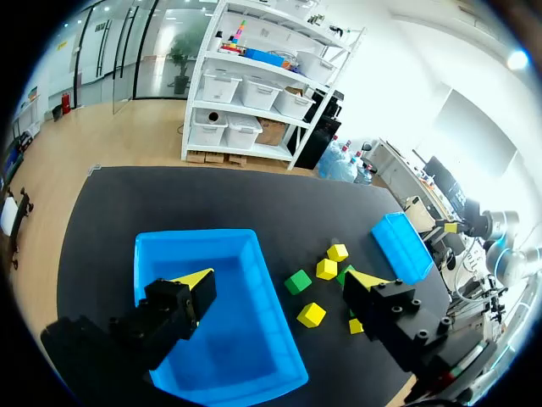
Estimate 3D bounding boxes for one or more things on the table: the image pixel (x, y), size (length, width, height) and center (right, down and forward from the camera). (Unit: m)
- yellow cube: [312, 315]; [0.037, 0.034, 0.028]; [0.061, 0.182, 0.243] m
- green cube: [300, 281]; [0.033, 0.030, 0.027]; [0.042, 0.135, 0.279] m
- yellow cube: [326, 269]; [0.034, 0.030, 0.029]; [0.103, 0.129, 0.316] m

